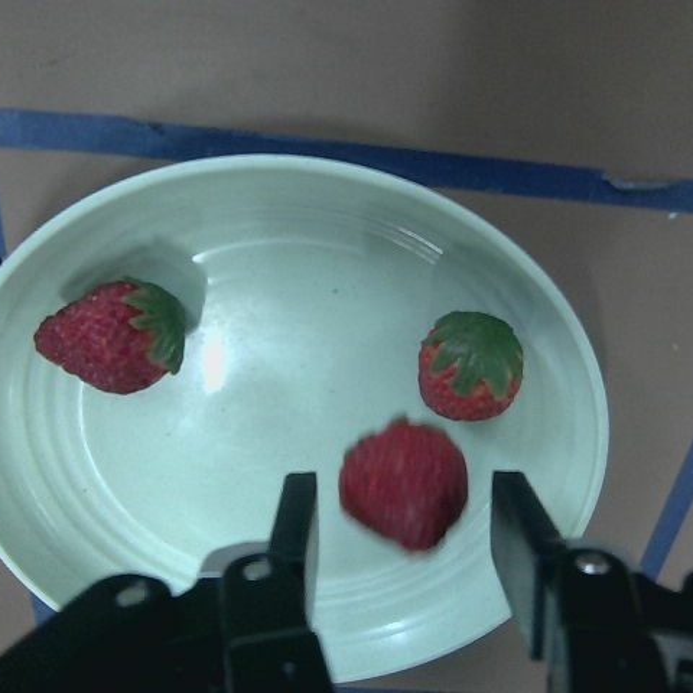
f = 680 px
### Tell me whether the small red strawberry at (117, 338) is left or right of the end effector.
Left.

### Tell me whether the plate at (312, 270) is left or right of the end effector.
Left.

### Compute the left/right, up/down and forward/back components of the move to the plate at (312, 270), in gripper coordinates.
Left: 3 cm, then up: 5 cm, then forward: 5 cm.

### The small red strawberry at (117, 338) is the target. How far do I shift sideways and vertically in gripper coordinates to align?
Left: 7 cm, then up: 4 cm.

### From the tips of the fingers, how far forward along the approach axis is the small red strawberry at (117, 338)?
~2 cm.

